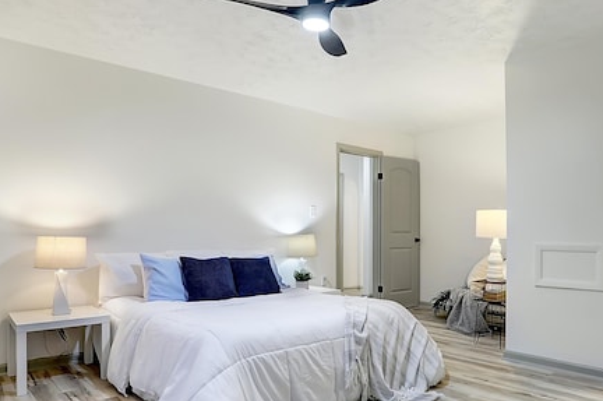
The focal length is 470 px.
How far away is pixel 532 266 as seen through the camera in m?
3.58

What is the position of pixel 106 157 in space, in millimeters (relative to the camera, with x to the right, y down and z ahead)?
(-1656, -359, 4227)

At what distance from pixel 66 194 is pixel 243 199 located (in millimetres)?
1658

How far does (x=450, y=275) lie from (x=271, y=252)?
273 centimetres

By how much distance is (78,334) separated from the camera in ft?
13.2

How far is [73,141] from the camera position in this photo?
4073 millimetres

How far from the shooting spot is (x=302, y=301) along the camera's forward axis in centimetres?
344

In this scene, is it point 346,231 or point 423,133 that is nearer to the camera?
point 423,133

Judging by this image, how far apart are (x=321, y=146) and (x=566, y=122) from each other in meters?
2.89

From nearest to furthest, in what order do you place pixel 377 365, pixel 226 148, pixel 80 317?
pixel 377 365 → pixel 80 317 → pixel 226 148

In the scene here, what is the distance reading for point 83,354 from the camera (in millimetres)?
4039

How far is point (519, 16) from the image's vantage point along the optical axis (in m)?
3.08

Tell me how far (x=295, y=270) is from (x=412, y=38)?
9.24 ft

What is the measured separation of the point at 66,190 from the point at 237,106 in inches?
73.3

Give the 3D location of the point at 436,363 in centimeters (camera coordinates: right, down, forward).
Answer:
(94, 114, 311)

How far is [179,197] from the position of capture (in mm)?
4605

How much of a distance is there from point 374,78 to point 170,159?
2.07 meters

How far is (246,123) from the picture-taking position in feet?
16.8

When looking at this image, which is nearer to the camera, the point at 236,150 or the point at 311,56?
the point at 311,56

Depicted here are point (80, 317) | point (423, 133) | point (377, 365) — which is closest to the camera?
point (377, 365)

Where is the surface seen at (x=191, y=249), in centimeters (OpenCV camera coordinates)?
(-105, 48, 462)

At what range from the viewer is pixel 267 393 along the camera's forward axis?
2404 mm

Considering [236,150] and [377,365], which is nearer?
[377,365]
